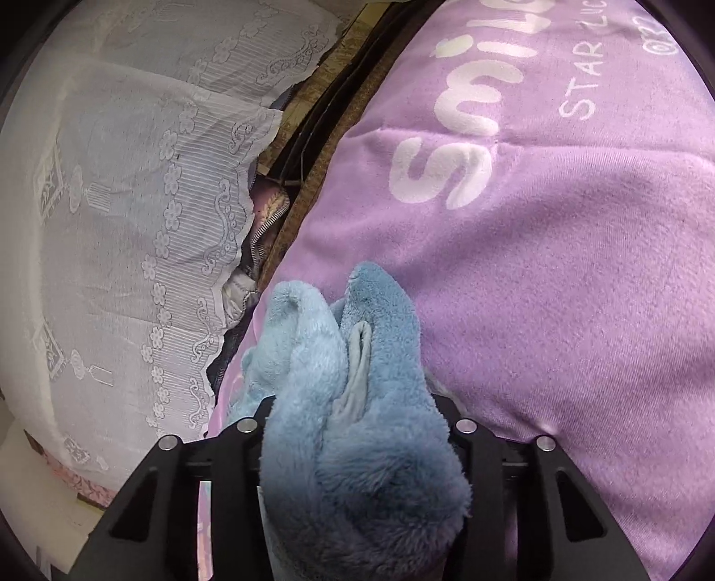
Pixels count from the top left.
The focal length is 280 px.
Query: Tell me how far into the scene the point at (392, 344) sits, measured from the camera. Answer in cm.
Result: Roughly 9.5 centimetres.
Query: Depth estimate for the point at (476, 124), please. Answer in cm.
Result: It's 11.6 centimetres away.
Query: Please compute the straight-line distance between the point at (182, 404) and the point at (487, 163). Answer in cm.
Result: My estimate is 75.0 centimetres.
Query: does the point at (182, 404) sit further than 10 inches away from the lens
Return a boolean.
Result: true
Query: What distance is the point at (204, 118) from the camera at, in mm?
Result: Looks like 294 millimetres.
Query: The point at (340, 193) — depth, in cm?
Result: About 20.5 centimetres from the camera.
